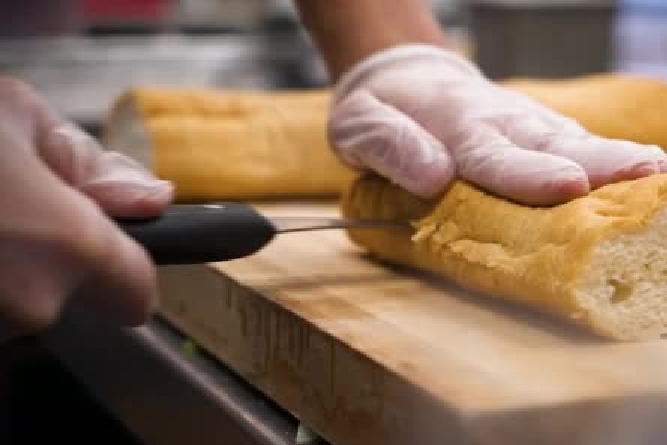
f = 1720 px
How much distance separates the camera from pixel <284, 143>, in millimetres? about 1143 mm
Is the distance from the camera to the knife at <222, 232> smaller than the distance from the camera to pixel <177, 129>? yes
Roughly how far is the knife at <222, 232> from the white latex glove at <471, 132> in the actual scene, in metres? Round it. about 0.15 m
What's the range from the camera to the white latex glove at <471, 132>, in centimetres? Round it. about 88 cm
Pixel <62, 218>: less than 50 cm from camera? no
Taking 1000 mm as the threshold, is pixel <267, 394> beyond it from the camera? no
